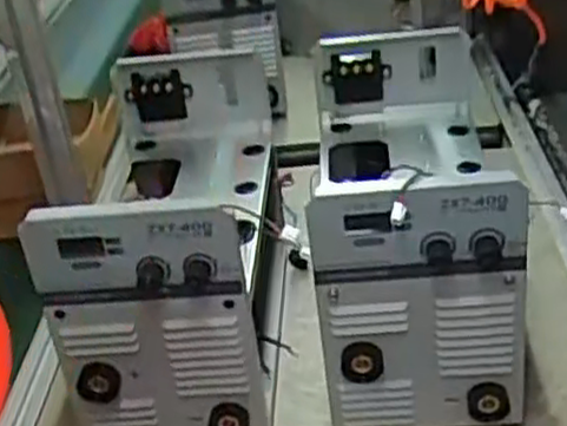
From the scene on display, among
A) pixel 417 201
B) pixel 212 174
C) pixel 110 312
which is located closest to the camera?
pixel 417 201

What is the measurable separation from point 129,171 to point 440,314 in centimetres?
51.8

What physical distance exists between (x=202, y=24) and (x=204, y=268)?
80.9 centimetres

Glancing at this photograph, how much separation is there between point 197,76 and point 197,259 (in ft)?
1.25

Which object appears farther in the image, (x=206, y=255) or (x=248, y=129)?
(x=248, y=129)

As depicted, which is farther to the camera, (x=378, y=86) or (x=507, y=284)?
(x=378, y=86)

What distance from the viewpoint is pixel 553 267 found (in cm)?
104.0

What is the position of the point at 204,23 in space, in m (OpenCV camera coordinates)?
(-0.131, -0.315, 1.459)

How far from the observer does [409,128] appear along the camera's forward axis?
105.7 cm

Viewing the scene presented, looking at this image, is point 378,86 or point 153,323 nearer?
point 153,323

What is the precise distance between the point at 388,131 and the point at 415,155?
0.06m

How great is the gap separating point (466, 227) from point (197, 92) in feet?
1.52

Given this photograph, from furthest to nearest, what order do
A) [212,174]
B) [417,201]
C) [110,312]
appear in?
1. [212,174]
2. [110,312]
3. [417,201]

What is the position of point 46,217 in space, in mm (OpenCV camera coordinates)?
(-199, 4, 739)

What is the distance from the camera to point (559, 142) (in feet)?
4.17

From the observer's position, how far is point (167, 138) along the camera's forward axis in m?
1.09

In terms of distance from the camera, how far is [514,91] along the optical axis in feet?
4.92

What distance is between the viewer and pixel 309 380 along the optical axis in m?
0.92

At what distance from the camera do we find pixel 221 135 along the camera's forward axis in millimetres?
1091

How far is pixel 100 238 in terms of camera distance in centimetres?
73.0

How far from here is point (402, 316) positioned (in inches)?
29.93

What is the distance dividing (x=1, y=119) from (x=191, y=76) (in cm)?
46.0

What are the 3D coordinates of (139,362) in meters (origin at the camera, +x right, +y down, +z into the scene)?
(-0.131, 0.136, 0.799)
